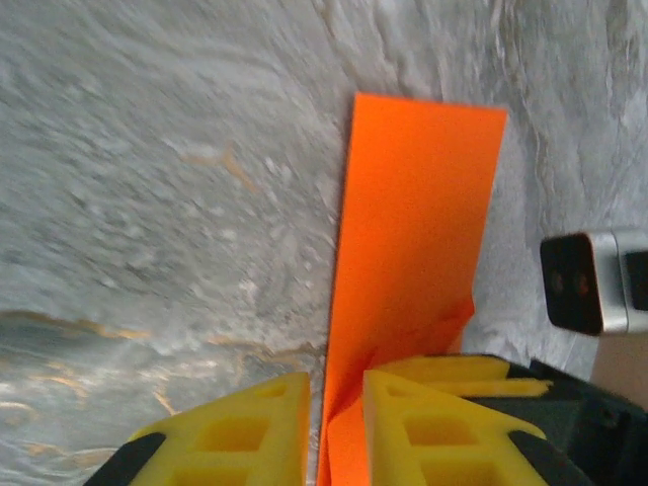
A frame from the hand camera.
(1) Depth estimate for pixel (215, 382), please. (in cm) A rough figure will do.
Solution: 12 cm
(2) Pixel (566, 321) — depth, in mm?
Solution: 172 mm
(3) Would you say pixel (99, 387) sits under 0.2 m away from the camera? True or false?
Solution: True
